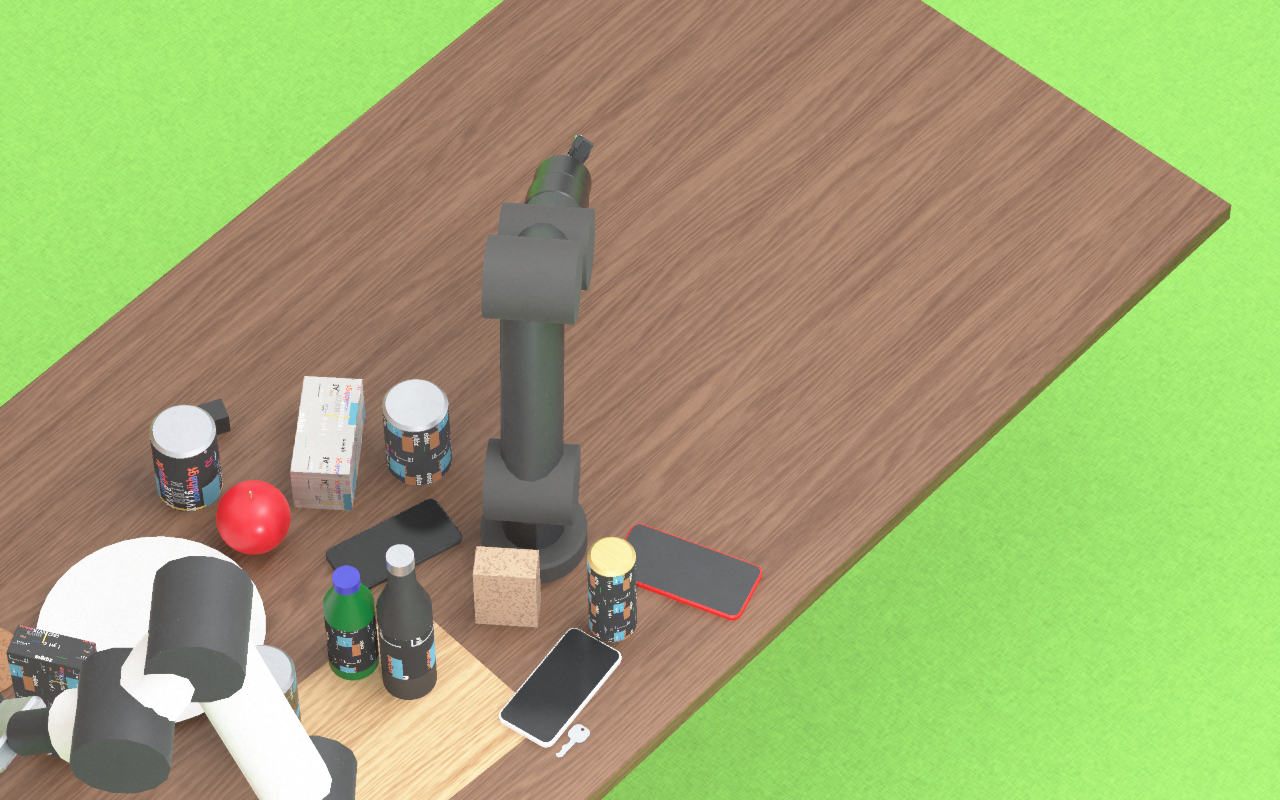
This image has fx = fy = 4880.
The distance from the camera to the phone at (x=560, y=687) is five hundred thirty-three centimetres.
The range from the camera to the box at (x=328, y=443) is five hundred forty-six centimetres.
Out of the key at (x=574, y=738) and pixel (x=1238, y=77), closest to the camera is the key at (x=574, y=738).
